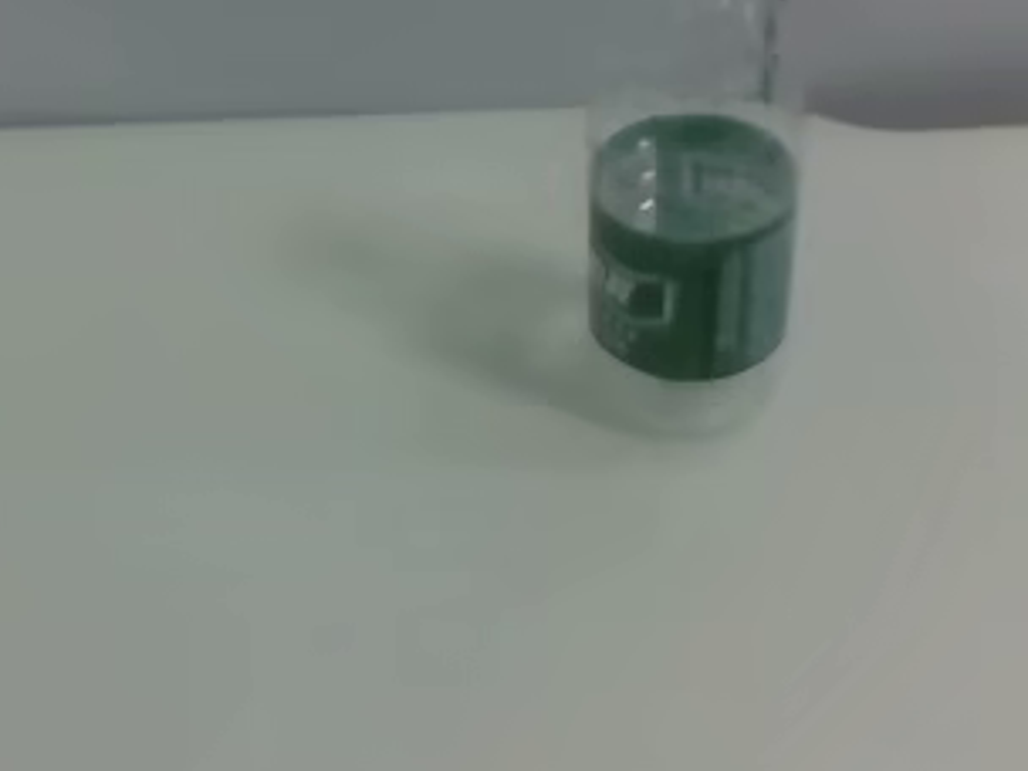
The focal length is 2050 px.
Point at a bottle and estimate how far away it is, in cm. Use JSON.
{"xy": [694, 123], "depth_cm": 54.6}
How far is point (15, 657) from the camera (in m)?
0.547
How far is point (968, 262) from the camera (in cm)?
65.9
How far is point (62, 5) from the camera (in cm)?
71.2
